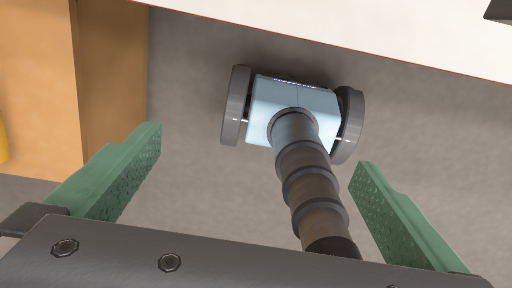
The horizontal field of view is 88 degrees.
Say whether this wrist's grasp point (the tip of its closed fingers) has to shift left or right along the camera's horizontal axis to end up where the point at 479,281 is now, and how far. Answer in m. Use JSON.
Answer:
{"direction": "right", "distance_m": 0.055}

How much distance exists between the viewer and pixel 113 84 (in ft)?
3.180

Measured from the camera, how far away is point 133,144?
0.117 meters

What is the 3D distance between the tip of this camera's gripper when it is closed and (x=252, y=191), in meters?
1.466

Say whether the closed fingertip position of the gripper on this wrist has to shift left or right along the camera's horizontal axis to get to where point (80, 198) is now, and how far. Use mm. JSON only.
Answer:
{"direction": "left", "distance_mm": 57}

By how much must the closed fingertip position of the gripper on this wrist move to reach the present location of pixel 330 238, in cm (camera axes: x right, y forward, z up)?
(12.8, 31.7, -15.8)

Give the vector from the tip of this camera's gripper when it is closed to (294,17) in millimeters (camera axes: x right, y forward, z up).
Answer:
(56, 257, 201)

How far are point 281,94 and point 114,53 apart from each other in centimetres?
61.3

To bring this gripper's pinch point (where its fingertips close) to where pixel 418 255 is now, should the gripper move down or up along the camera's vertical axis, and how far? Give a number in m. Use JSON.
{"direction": "down", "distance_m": 0.032}

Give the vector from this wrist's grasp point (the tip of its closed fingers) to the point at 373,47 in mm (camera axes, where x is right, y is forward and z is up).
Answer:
(186, 276, 162)

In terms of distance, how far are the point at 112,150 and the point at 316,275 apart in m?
0.092

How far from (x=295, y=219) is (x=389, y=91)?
1.041 meters

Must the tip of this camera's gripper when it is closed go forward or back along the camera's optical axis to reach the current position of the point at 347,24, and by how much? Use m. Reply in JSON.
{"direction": "forward", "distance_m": 0.262}

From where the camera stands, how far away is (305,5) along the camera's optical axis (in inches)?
15.85

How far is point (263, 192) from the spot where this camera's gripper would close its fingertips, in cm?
147.0

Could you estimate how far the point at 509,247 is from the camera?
5.883ft

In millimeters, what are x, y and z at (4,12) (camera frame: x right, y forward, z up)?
(-609, 650, 318)

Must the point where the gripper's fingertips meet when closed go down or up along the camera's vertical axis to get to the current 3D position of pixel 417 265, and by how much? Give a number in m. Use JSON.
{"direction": "down", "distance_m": 0.036}

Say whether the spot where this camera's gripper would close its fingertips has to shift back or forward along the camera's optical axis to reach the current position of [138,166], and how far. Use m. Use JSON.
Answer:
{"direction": "back", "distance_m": 0.035}

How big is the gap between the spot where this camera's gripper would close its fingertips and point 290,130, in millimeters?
700
